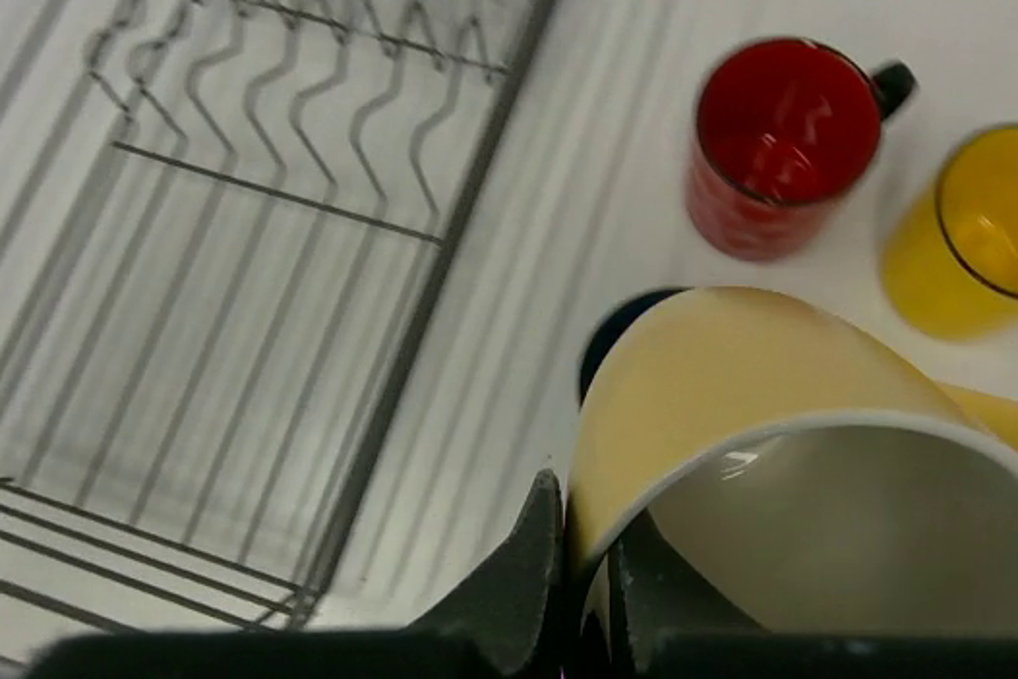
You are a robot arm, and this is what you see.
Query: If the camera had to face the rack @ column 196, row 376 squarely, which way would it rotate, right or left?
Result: left
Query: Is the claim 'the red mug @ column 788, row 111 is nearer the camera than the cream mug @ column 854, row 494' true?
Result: no
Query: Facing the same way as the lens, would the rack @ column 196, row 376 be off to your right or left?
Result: left
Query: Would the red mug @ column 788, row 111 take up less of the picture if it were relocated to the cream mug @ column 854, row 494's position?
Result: no
